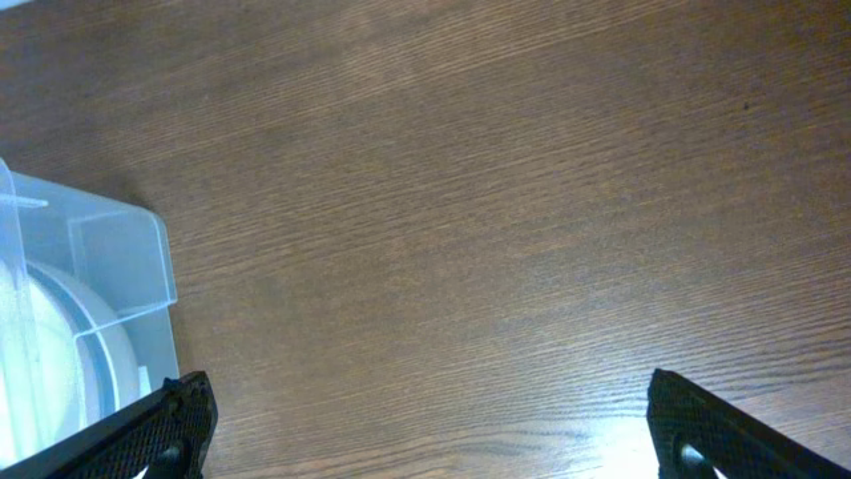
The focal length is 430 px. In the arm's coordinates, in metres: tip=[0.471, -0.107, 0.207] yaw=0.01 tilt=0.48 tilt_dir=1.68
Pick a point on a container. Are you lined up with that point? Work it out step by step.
Container: at (104, 274)
Where the gripper would land: (437, 301)
Error right in the picture ≈ -0.254 m
Error up in the picture ≈ 0.017 m
Picture right, in the arm's axes = (cos(yaw), sin(yaw)) = (cos(0.01), sin(0.01)) = (1.000, 0.010)
Picture up, in the arm's axes = (-sin(yaw), cos(yaw)) = (-0.010, 1.000)
Move = error right × picture right + error up × picture up = -0.254 × (1.000, 0.010) + 0.017 × (-0.010, 1.000) = (-0.254, 0.014) m
Goal = tip + move = (0.471, -0.107) + (-0.254, 0.014) = (0.217, -0.093) m
Length of the move = √((-0.254)² + 0.014²) = 0.254 m
Lined up (within 0.02 m)? 0.254 ≥ 0.02, so no
